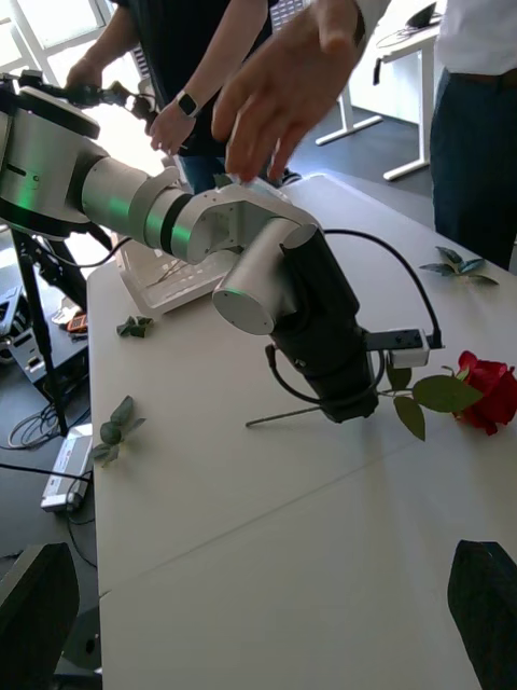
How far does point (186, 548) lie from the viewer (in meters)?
0.50

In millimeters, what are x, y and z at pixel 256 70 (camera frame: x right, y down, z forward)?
(3, -244, 371)

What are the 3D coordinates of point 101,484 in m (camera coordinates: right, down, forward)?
(-0.215, 0.197, 0.601)

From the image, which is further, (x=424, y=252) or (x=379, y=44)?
(x=379, y=44)

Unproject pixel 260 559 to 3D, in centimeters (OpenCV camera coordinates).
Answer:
(0.8, 23.4, 46.4)

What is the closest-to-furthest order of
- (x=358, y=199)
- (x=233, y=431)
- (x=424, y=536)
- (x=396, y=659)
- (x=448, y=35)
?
1. (x=396, y=659)
2. (x=424, y=536)
3. (x=233, y=431)
4. (x=448, y=35)
5. (x=358, y=199)

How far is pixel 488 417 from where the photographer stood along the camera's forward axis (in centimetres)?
48.3

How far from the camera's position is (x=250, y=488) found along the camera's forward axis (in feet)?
1.74

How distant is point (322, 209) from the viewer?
1.04 metres

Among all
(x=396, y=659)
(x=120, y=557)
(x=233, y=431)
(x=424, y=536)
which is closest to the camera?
(x=396, y=659)

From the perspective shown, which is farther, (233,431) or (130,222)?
(233,431)

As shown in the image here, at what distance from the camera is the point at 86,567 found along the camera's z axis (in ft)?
4.40

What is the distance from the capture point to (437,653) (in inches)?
14.28

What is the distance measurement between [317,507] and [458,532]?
148 mm

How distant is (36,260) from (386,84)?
10.573 feet

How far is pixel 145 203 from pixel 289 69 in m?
0.18

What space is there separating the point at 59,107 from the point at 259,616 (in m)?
0.52

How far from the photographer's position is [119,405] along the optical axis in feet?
2.34

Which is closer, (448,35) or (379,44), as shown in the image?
(448,35)

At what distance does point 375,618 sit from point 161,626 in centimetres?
22.1

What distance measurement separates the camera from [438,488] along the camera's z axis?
465 millimetres

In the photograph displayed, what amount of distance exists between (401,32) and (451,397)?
9.294 ft

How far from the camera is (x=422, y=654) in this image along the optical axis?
365mm
